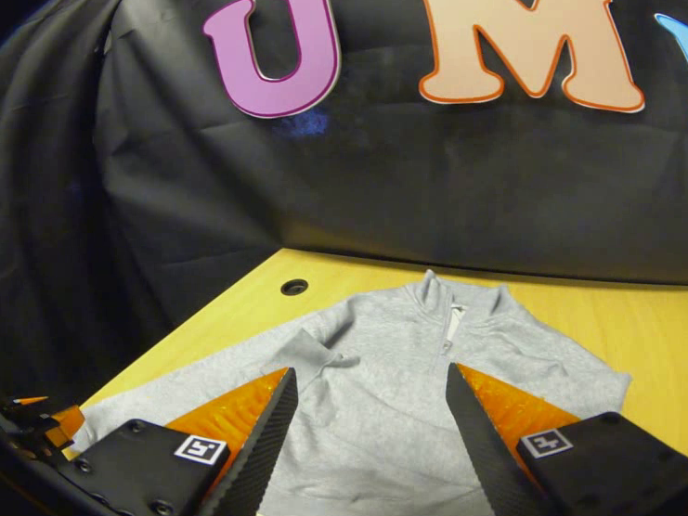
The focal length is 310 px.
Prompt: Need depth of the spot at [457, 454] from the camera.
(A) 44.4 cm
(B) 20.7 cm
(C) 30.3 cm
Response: B

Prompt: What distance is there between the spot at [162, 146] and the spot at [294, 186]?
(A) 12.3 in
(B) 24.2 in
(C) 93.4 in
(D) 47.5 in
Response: A

